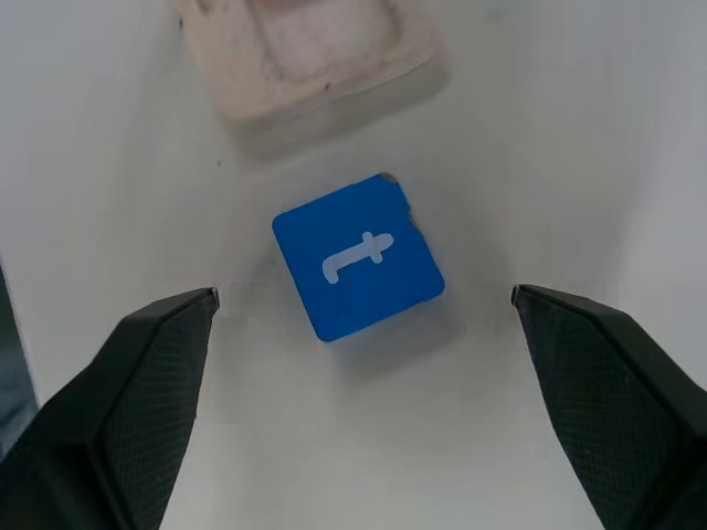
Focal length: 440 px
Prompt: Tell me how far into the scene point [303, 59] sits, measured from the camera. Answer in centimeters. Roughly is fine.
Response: Approximately 11 centimeters.

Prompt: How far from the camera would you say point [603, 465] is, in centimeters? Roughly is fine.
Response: Approximately 7 centimeters.

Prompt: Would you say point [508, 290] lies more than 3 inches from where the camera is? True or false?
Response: True.

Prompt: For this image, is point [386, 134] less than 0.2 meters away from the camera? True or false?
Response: True.

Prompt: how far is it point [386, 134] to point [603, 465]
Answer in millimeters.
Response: Approximately 88 millimeters.

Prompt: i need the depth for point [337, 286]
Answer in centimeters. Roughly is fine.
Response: Approximately 10 centimeters.

